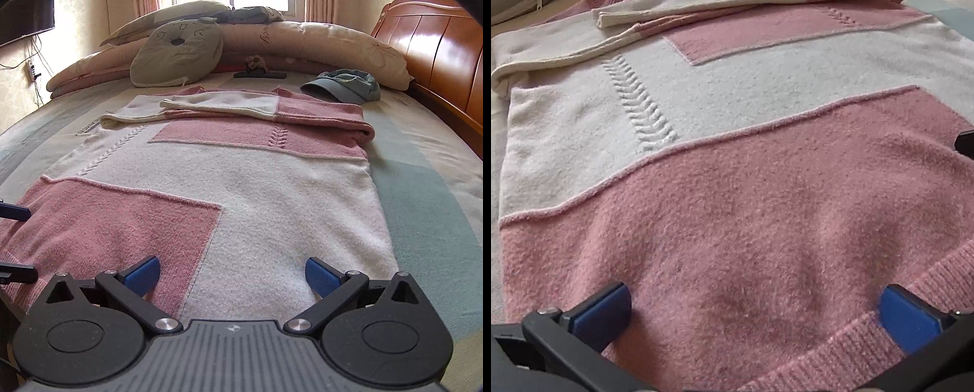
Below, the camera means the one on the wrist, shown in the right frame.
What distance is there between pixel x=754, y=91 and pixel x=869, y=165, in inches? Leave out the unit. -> 3.9
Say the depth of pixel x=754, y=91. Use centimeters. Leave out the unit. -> 25.7
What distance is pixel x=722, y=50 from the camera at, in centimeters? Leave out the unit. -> 30.3
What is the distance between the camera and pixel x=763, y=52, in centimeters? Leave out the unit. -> 29.9
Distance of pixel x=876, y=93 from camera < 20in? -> Yes
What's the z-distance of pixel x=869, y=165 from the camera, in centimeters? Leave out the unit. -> 20.3
